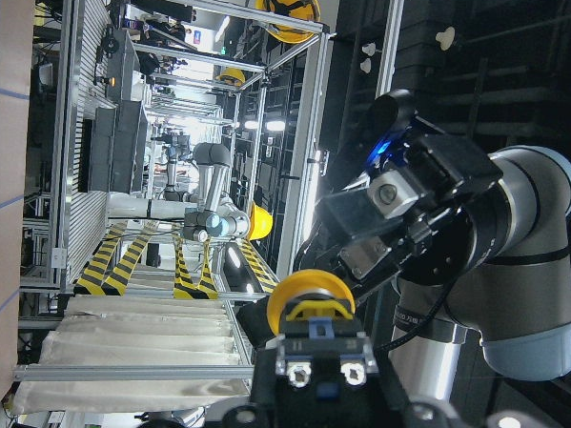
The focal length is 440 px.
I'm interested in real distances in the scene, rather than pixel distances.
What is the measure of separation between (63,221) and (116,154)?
0.349 meters

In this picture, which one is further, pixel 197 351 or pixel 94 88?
pixel 197 351

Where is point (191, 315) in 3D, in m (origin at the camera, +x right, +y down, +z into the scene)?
(-0.657, 0.711, 3.076)

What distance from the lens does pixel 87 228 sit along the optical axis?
2107mm

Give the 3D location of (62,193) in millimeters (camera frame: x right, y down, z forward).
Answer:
(-820, -74, 1625)

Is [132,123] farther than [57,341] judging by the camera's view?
No

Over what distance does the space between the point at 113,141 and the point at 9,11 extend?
3.098 feet

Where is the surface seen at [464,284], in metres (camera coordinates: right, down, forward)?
(0.160, 0.063, 0.395)

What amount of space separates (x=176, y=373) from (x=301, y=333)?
1198 millimetres

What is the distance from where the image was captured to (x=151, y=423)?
9.9cm

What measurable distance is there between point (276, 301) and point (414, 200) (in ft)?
0.257

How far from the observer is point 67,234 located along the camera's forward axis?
1681 mm

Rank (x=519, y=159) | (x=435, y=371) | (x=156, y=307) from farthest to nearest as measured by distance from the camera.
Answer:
(x=156, y=307)
(x=435, y=371)
(x=519, y=159)

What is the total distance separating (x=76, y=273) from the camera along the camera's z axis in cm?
189.6

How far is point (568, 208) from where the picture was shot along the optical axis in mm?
379

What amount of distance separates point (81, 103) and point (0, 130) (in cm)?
88.7

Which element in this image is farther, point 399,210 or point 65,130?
point 65,130

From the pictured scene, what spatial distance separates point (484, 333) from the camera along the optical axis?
0.390 metres

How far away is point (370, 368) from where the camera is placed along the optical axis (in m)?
0.120

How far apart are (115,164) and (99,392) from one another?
105.5 cm

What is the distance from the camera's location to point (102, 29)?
78.80 inches

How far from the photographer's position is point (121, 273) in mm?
1930

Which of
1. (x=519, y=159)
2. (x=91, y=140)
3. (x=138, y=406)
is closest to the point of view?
(x=519, y=159)
